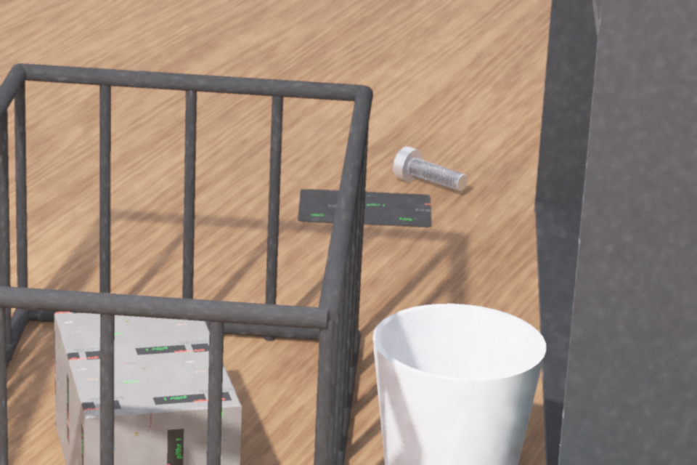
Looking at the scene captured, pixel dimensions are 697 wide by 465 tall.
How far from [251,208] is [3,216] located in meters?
0.28

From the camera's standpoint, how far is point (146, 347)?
1.11 metres

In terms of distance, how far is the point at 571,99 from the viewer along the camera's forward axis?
4.713ft

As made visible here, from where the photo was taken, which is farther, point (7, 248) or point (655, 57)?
point (7, 248)

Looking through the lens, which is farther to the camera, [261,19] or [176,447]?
[261,19]

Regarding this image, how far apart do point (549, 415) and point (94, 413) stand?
0.27 metres

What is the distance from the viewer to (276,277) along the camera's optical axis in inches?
49.74

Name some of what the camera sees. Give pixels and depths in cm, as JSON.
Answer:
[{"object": "card", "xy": [375, 208], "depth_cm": 146.2}]

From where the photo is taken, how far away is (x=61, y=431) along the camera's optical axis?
1.15 m

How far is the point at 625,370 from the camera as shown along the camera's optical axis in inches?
40.13

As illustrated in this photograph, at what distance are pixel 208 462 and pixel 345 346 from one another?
0.499 feet

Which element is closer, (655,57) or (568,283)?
(655,57)

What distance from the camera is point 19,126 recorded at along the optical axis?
48.63 inches

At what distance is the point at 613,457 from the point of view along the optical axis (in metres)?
1.04

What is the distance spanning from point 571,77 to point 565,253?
119 millimetres

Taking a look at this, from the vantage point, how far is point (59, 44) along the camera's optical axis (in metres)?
1.74

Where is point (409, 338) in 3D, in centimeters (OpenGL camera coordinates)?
(3.0, -5.2, -110.9)

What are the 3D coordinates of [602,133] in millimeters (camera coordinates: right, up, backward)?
(110, 43, -975)
